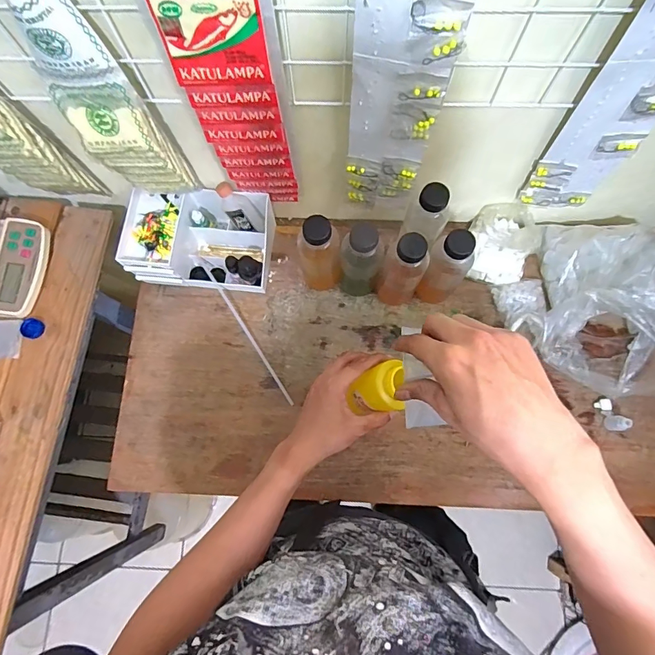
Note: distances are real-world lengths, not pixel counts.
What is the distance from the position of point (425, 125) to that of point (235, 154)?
249 millimetres

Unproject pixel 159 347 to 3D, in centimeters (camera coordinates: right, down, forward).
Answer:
(-29.2, 3.4, 71.5)

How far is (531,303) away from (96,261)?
729 millimetres

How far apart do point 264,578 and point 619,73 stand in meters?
0.58

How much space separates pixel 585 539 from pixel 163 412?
2.017ft

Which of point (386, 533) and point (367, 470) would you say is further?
point (367, 470)

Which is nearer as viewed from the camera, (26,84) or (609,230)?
(26,84)

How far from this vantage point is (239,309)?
2.395 feet

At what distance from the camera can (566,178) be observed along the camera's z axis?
59.3 cm

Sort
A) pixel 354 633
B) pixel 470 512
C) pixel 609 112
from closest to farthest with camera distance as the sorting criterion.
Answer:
pixel 354 633 < pixel 609 112 < pixel 470 512

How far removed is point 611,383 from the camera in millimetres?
677

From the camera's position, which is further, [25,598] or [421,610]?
[25,598]

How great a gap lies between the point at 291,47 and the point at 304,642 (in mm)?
522

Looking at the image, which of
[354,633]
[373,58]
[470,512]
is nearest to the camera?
[354,633]

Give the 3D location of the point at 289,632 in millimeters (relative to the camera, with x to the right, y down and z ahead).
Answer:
(-25, 202, 271)

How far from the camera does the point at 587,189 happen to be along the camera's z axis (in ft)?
2.05

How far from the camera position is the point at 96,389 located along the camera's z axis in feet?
4.52

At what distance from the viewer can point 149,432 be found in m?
0.68

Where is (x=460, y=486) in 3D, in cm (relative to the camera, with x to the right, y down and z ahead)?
(20.9, 24.8, 64.2)

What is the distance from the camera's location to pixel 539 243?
692 millimetres

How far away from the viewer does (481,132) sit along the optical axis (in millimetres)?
544

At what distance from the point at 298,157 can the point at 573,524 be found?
539 mm

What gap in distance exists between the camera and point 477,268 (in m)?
0.72
